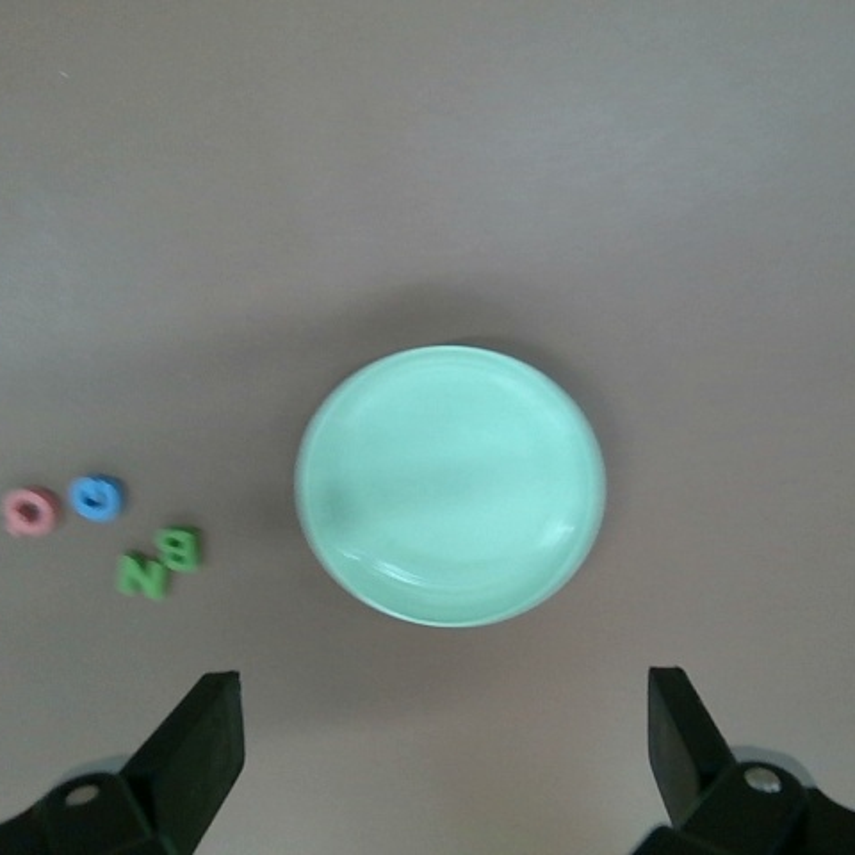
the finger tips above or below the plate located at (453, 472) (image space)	below
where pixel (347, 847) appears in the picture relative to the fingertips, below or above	below
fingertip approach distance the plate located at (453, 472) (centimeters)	31
